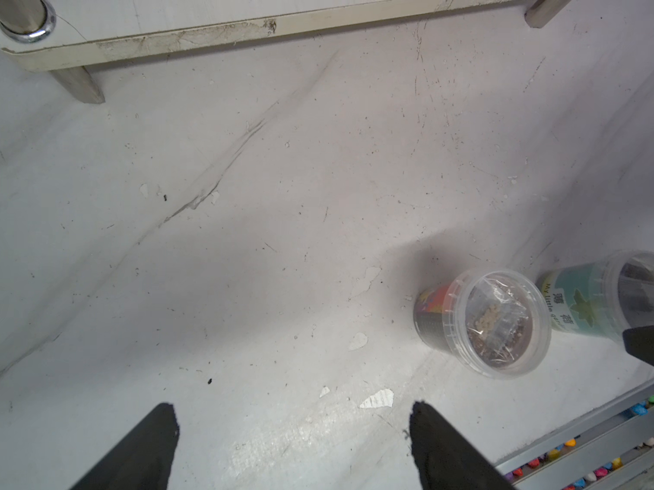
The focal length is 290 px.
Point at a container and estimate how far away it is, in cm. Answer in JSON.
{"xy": [481, 317], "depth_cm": 19.4}
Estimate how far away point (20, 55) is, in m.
0.18
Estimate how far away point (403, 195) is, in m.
0.27
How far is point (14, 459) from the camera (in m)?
0.20
